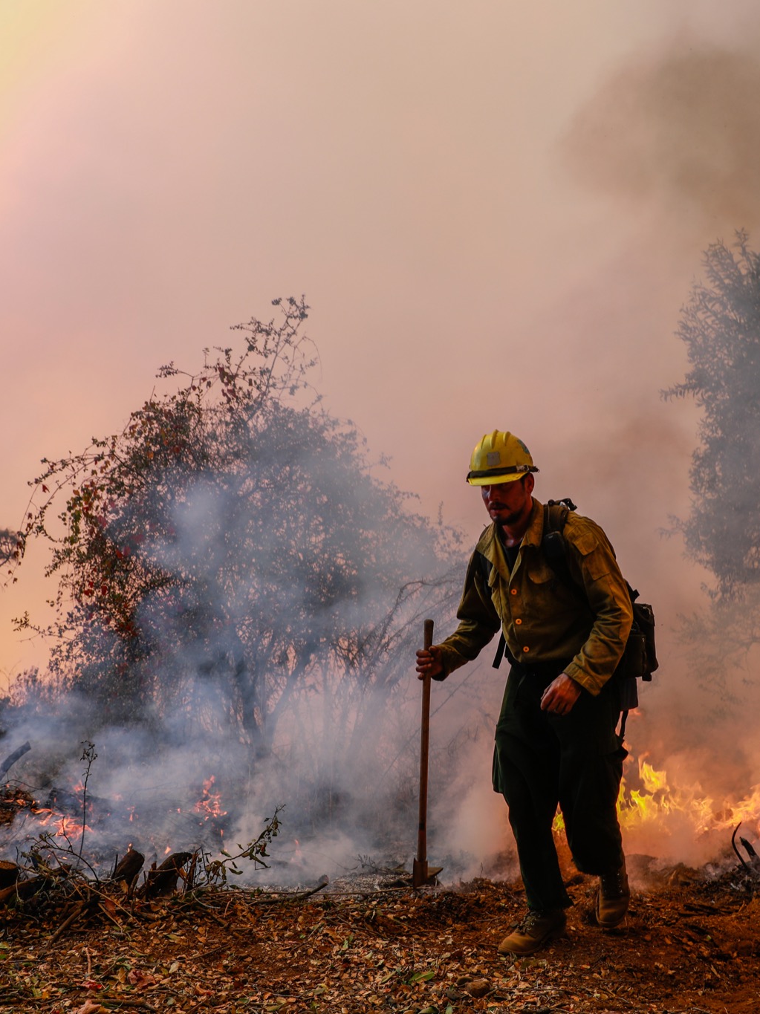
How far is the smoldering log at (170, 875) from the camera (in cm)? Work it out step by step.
Endpoints: (178, 852), (150, 899)
Actual span ≈ 25.8 cm
Apparent span = √((178 − 150)² + (899 − 852)²) = 55 px
Focal length ≈ 880 px
Depth = focal length × actual span / apparent span = 880 × 25.8 / 55 = 412.8 cm
